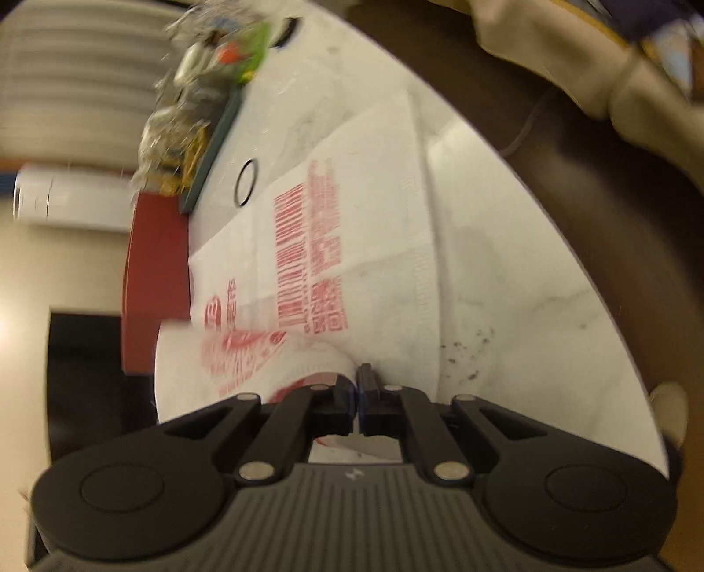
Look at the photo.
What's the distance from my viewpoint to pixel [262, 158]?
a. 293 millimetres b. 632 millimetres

a

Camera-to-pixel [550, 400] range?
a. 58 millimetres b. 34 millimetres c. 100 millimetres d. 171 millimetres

c

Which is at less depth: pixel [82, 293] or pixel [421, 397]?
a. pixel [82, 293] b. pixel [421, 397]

b

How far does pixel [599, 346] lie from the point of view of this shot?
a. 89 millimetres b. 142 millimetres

a

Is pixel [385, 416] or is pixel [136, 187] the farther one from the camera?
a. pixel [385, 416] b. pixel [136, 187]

b

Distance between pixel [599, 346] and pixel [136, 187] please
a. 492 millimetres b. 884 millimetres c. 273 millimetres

b

